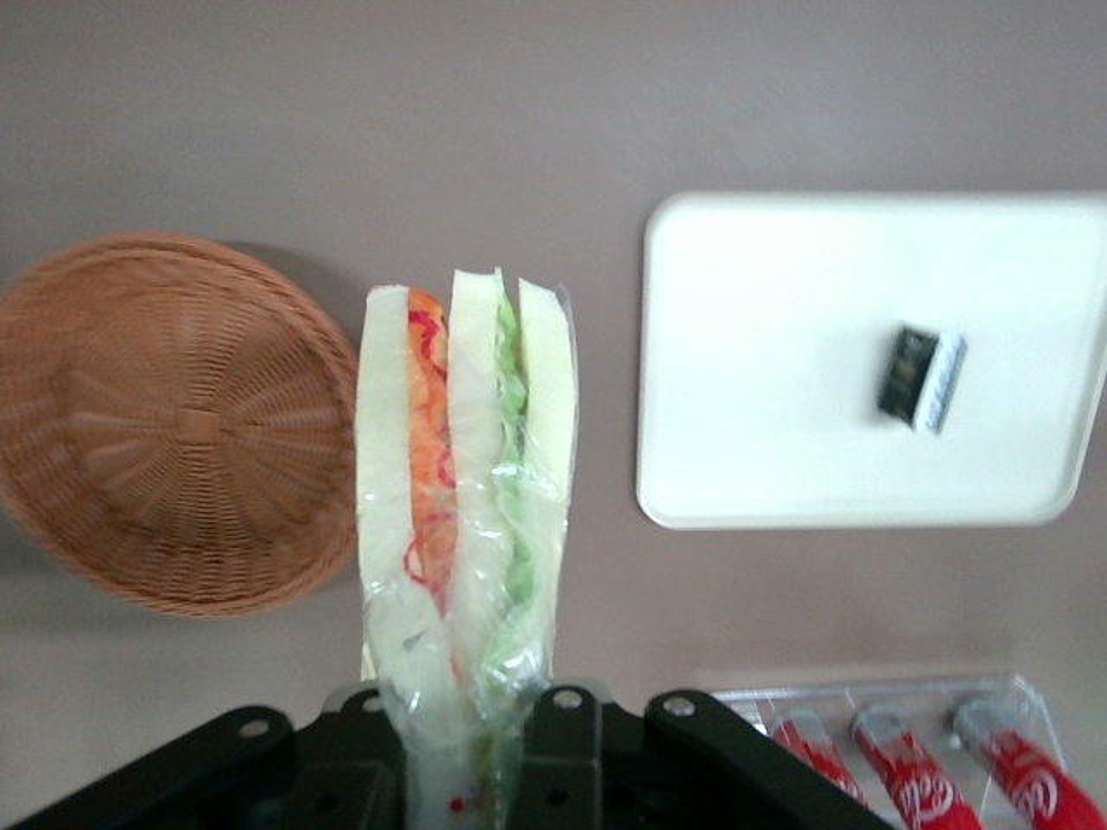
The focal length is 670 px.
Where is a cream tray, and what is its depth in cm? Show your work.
Pixel: (779, 346)
Edges: (871, 196), (871, 526)
Size in pixels = 526 - 196 = 330 px
True size ≈ 27.5 cm
Depth = focal length * true size / size in pixels = 670 * 27.5 / 330 = 55.8 cm
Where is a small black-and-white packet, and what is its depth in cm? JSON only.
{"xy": [919, 376], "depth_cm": 50.1}
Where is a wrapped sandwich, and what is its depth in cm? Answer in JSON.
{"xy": [464, 519], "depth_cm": 14.5}
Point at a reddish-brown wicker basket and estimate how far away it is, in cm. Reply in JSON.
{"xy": [165, 424], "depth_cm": 52.5}
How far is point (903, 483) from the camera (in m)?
0.574
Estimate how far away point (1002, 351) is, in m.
0.544
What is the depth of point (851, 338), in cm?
53.5
